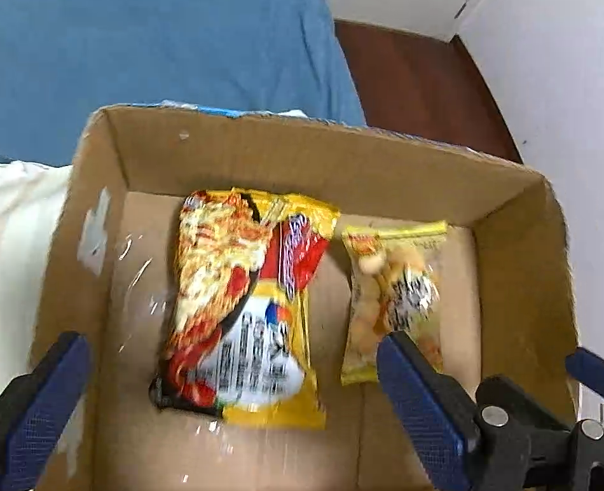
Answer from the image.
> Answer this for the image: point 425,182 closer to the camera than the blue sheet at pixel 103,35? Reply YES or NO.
YES.
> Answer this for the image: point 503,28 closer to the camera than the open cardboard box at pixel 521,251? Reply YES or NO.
NO.
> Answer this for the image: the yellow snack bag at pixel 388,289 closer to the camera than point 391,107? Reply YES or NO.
YES.
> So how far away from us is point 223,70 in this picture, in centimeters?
Estimated at 74.4 cm.
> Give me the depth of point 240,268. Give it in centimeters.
It's about 24.7 cm away.
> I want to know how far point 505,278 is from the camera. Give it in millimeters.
It's roughly 308 mm from the lens.
